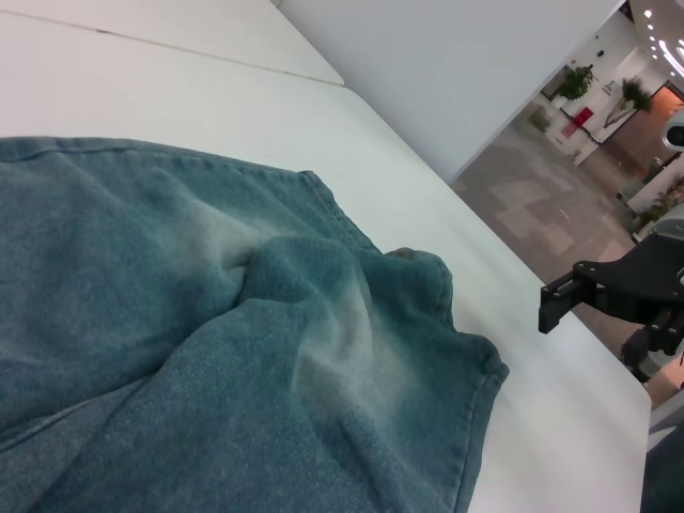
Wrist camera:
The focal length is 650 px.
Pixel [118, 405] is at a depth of 25 cm.
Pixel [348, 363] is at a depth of 38 cm.
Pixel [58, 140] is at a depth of 38 cm.
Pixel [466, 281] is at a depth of 67 cm.
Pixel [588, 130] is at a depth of 620 cm.
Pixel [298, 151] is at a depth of 63 cm.
